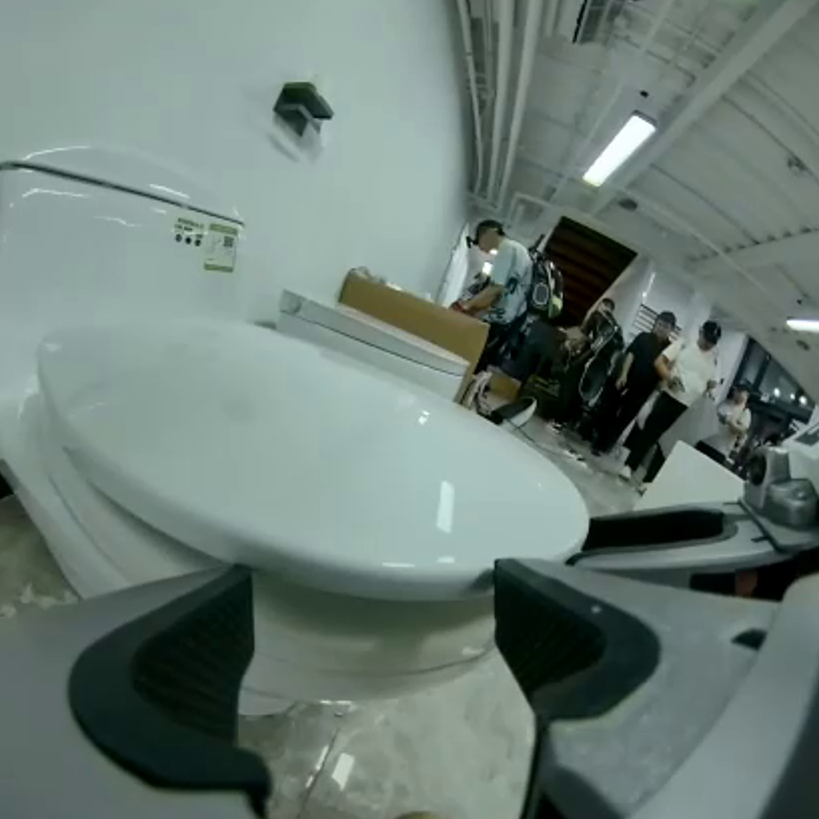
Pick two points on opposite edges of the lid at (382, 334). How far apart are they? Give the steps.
Physical size ~ 64.4 cm
Opposite edges: (283, 297), (467, 367)
Size in pixels = sqrt((467 - 283)**2 + (367 - 297)**2) = 197 px
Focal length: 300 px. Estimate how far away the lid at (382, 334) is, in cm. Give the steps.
Distance = focal length * physical size / size in pixels = 300 * 64.4 / 197 = 98.1 cm
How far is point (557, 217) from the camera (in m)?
3.35
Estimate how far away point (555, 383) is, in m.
3.51
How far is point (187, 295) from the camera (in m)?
0.38
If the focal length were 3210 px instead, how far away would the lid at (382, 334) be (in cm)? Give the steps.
Distance = focal length * physical size / size in pixels = 3210 * 64.4 / 197 = 1049.4 cm
